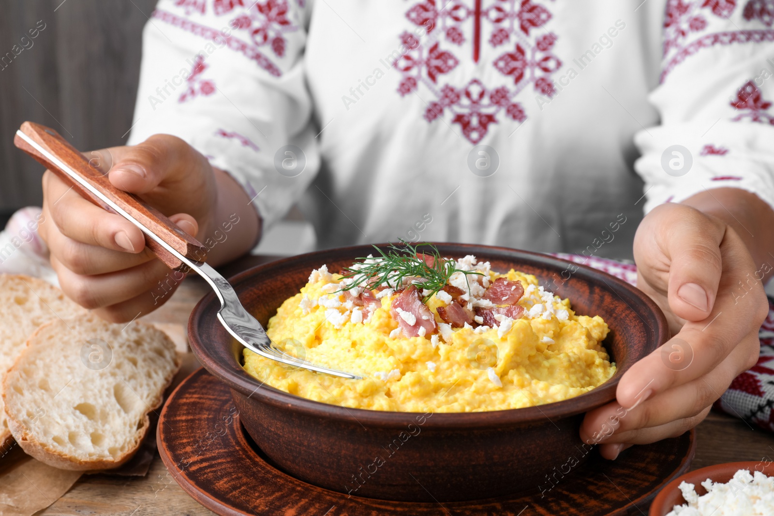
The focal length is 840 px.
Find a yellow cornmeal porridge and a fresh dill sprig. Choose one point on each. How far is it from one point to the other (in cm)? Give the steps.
Yellow cornmeal porridge: at (439, 354), depth ~ 38.2 cm
Fresh dill sprig: at (404, 267), depth ~ 42.4 cm
Offset across the image ~ 4.2 cm
Depth offset = 42.4 - 38.2 = 4.2 cm
Total distance = sqrt(offset across the image**2 + depth offset**2) = sqrt(4.2**2 + 4.2**2) = 5.9 cm
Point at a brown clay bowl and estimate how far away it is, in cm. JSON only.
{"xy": [416, 437], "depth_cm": 33.7}
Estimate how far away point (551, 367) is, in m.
0.390
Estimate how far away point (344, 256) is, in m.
0.484
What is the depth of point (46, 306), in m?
0.557
